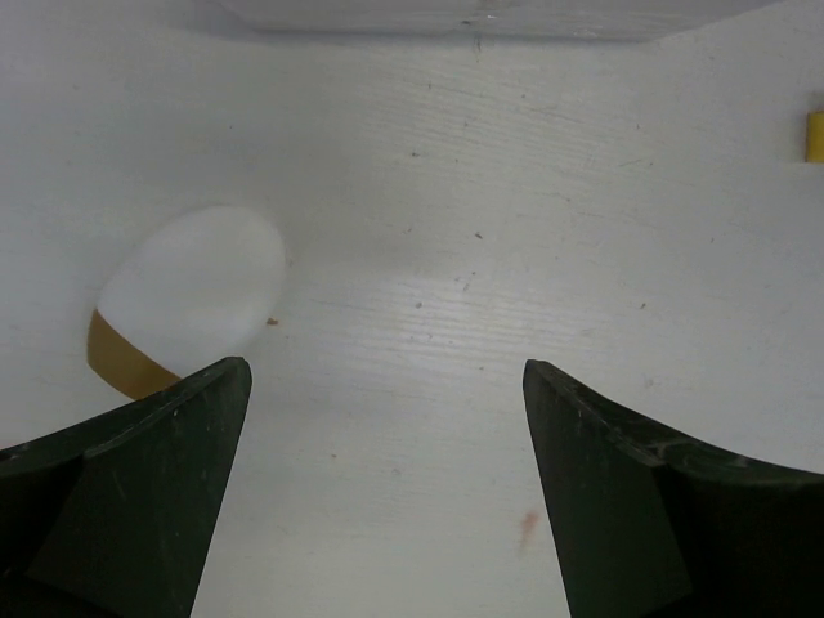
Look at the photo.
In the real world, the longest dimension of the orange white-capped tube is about 10.1 cm.
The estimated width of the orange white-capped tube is 6.4 cm.
